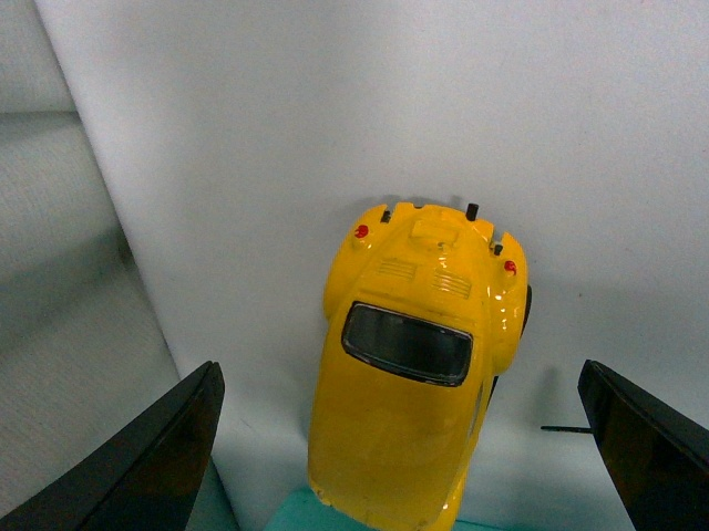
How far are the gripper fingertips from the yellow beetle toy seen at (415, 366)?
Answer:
It's 17 millimeters.
